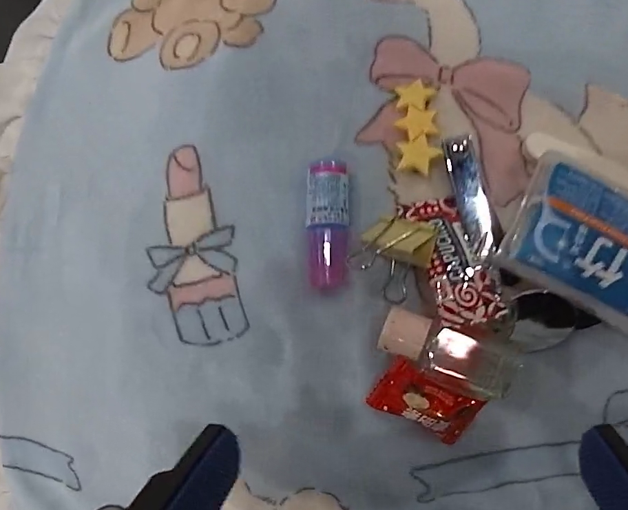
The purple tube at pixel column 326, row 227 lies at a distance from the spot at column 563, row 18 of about 186 millimetres.
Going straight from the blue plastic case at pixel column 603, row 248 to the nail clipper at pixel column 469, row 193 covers 61 millimetres.
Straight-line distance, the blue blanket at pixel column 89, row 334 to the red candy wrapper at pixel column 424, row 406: 154 millimetres.
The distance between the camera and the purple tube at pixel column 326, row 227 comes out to 169 millimetres.
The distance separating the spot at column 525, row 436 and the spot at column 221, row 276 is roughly 147 millimetres.
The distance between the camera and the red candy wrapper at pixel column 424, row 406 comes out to 146 millimetres.
